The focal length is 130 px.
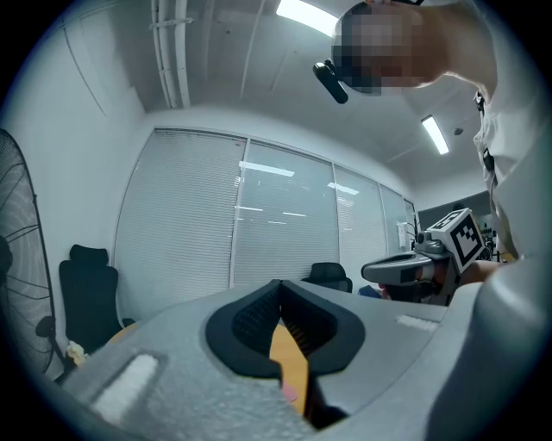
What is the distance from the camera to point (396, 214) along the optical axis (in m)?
2.049

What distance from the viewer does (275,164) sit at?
1.323 meters

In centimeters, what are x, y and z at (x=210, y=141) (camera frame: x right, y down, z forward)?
(-69.0, -77.9, 112.8)

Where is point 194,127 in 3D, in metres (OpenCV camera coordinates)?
(-0.881, -0.945, 1.060)

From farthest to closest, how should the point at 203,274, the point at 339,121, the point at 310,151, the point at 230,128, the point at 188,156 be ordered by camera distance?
1. the point at 339,121
2. the point at 310,151
3. the point at 230,128
4. the point at 188,156
5. the point at 203,274

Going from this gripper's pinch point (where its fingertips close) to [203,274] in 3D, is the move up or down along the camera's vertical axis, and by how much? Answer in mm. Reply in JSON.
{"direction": "down", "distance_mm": 398}

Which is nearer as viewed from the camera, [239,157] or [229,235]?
[229,235]

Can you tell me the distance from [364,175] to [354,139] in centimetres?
77.3

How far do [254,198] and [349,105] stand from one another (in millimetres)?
2256

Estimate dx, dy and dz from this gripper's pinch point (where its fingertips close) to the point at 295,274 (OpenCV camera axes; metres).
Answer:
(0.150, 0.481, 1.052)

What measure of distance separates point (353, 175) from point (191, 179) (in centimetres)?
206.5

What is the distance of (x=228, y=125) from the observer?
122.0cm

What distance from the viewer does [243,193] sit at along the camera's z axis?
114.7 cm

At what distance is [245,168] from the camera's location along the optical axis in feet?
3.929

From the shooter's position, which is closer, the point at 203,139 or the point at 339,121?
the point at 203,139

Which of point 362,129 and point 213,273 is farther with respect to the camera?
point 362,129

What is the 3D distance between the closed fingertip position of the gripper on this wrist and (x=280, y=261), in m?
1.086

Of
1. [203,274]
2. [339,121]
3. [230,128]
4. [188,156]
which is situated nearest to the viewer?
[203,274]

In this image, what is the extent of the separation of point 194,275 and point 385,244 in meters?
2.540

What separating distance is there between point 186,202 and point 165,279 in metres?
0.657

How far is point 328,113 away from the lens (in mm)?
1802

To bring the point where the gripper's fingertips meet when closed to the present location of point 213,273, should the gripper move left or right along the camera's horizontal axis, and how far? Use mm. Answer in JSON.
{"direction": "left", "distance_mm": 530}

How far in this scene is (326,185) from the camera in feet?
4.946

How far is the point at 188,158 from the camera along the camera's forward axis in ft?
3.359

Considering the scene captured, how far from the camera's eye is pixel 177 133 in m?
1.014

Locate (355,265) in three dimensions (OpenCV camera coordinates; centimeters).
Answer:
(96.1, 60.0, 143.0)

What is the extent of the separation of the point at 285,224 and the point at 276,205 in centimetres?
19.9
